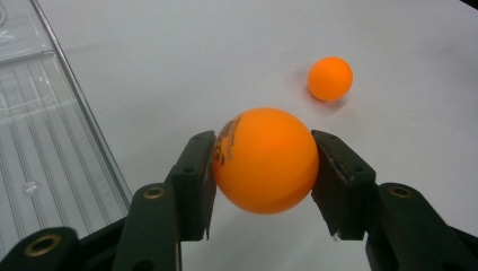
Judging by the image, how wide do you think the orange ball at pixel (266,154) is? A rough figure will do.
roughly 0.04 meters

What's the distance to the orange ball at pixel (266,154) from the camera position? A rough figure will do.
roughly 0.08 meters

